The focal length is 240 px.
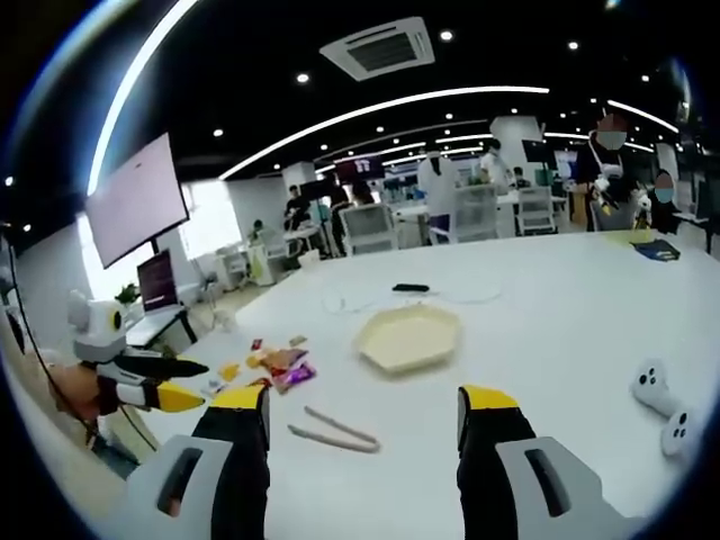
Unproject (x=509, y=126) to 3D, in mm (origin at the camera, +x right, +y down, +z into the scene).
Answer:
(3354, -3526, 3916)

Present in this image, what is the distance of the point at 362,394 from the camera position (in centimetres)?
36.3

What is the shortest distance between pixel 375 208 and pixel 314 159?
4887mm

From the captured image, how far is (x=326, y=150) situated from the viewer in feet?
18.421

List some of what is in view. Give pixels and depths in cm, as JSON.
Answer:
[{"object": "black phone", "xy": [411, 288], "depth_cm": 68.7}, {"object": "empty cream hexagonal container", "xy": [407, 335], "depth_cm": 48.9}]

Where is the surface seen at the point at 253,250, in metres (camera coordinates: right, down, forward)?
(-1.971, -0.511, 3.930)

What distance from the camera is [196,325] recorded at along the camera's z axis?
118.76 inches

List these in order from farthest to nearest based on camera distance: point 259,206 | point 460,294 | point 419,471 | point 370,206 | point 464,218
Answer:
point 259,206 > point 370,206 > point 464,218 > point 460,294 > point 419,471

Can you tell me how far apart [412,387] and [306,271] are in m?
0.982

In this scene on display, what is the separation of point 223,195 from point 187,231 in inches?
52.77

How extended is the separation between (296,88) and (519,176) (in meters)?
4.069

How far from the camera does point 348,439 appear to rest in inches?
11.03

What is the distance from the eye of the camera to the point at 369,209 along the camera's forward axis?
2.090 m

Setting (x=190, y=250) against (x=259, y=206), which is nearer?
(x=190, y=250)

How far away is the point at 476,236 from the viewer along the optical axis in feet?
5.641

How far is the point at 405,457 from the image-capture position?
0.768 ft

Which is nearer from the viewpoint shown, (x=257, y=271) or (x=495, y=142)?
(x=495, y=142)

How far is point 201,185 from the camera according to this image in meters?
4.296
